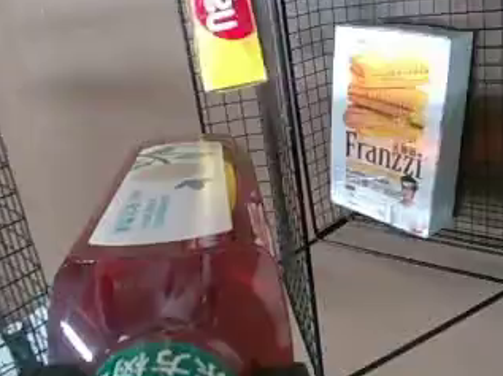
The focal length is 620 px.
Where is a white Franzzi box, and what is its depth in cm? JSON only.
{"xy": [399, 75], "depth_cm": 45.4}
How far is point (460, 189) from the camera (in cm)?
50.1
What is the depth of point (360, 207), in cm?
52.7
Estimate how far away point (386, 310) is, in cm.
61.2
